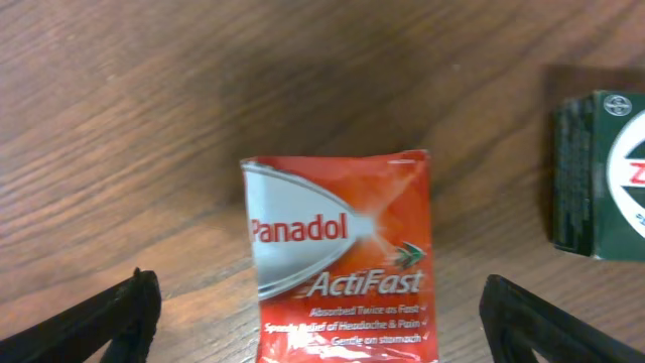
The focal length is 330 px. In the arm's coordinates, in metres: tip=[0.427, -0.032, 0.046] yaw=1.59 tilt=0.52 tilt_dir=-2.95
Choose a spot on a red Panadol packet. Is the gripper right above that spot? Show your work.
Red Panadol packet: pixel (339, 208)
Spot straight below the gripper: (324, 285)
Offset right in the image ≈ 0.006 m
Offset up in the image ≈ 0.027 m
Image right, in the arm's axes = (cos(yaw), sin(yaw)) = (cos(1.59), sin(1.59)) = (-0.019, 1.000)
Image up, in the arm's axes = (-sin(yaw), cos(yaw)) = (-1.000, -0.019)
Move = offset right · image right + offset up · image up = 0.006 · (-0.019, 1.000) + 0.027 · (-1.000, -0.019) = (-0.027, 0.005) m
New position = tip + move = (0.427, -0.032) + (-0.027, 0.005) = (0.400, -0.027) m
Distance to move = √((-0.027)² + 0.005²) = 0.027 m
Lined up (within 0.02 m)? 0.027 ≥ 0.02, so no
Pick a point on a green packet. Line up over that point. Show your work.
Green packet: pixel (599, 192)
Spot straight below the gripper: (324, 285)
Offset right in the image ≈ 0.100 m
Offset up in the image ≈ 0.033 m
Image right, in the arm's axes = (cos(yaw), sin(yaw)) = (cos(1.59), sin(1.59)) = (-0.019, 1.000)
Image up, in the arm's axes = (-sin(yaw), cos(yaw)) = (-1.000, -0.019)
Move = offset right · image right + offset up · image up = 0.100 · (-0.019, 1.000) + 0.033 · (-1.000, -0.019) = (-0.035, 0.099) m
New position = tip + move = (0.427, -0.032) + (-0.035, 0.099) = (0.392, 0.067) m
Distance to move = √((-0.035)² + 0.099²) = 0.105 m
Lined up before the move (within 0.02 m)? 0.105 ≥ 0.02, so no
